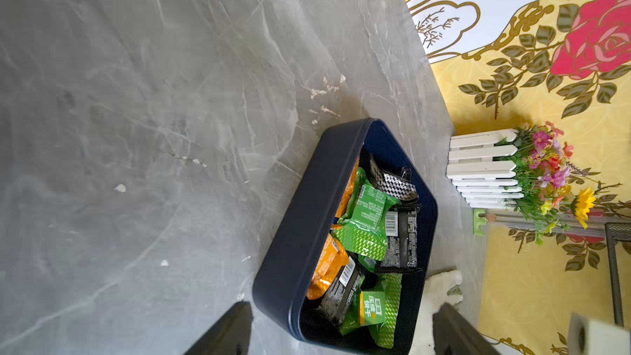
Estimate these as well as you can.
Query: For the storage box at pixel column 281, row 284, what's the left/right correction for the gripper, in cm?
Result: 4.0 centimetres left.
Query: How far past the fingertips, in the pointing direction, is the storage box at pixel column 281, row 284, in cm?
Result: About 5.6 centimetres.
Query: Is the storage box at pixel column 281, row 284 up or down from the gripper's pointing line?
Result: Down.
